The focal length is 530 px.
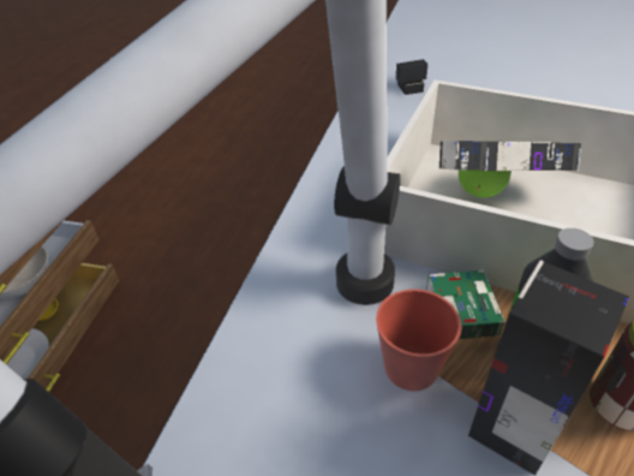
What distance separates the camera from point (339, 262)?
2.272ft

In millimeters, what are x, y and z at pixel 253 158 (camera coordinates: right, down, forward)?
(-241, -305, 2007)

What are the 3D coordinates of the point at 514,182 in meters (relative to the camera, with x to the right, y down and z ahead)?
(0.319, -0.090, 0.850)

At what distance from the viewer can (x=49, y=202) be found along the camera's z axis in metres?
0.251

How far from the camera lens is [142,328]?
4.705 feet

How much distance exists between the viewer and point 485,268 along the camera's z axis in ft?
2.242

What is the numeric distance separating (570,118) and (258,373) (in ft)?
1.972

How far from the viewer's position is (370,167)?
20.80 inches

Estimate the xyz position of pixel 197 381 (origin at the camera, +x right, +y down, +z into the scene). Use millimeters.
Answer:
(-139, 167, 610)

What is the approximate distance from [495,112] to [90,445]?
0.763 m

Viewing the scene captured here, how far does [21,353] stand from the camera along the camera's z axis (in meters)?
1.372

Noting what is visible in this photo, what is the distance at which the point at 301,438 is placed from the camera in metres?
0.555

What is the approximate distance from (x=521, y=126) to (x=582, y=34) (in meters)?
0.596

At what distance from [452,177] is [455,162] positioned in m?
0.169

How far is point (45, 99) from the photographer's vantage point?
7.959ft

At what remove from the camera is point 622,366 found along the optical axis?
1.649 feet

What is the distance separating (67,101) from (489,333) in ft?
1.742

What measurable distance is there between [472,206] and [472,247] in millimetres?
63
